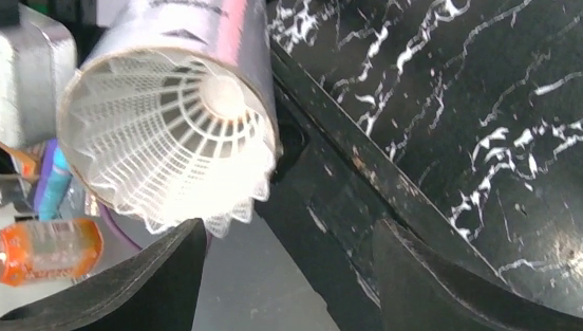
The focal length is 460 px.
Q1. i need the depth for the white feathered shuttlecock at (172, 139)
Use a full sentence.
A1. The distance from the camera to the white feathered shuttlecock at (172, 139) is 6.2 inches.

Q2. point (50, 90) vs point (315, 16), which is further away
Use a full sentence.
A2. Comparing point (50, 90) with point (315, 16), the object at greater depth is point (315, 16).

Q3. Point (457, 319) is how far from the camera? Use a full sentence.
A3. The camera depth at point (457, 319) is 2.9 inches.

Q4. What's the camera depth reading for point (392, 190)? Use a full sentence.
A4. Along the camera's viewing axis, point (392, 190) is 16.2 inches out.

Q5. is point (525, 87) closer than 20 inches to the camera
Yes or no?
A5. yes

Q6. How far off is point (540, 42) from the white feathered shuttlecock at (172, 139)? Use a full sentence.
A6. A straight line from the white feathered shuttlecock at (172, 139) to point (540, 42) would be 11.5 inches long.

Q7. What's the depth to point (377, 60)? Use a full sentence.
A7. The distance between the lens and point (377, 60) is 16.6 inches.

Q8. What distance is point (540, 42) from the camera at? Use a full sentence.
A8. The camera sees point (540, 42) at a depth of 13.0 inches.

